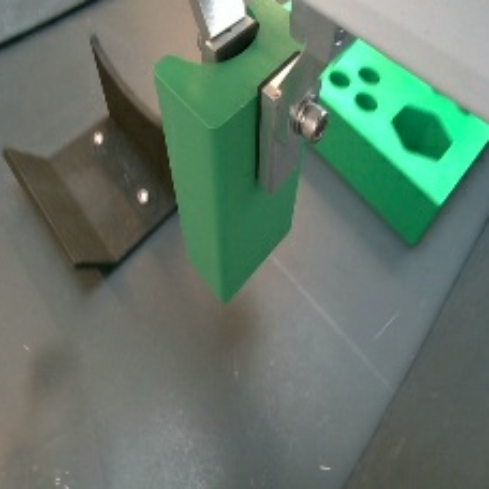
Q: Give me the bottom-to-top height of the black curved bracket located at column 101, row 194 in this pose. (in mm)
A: 55 millimeters.
